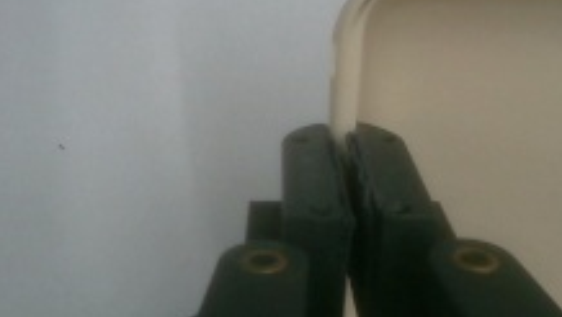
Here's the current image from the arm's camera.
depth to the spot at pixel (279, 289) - 63 millimetres.
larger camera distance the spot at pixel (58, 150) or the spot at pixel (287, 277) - The spot at pixel (58, 150).
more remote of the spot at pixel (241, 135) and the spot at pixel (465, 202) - The spot at pixel (241, 135).
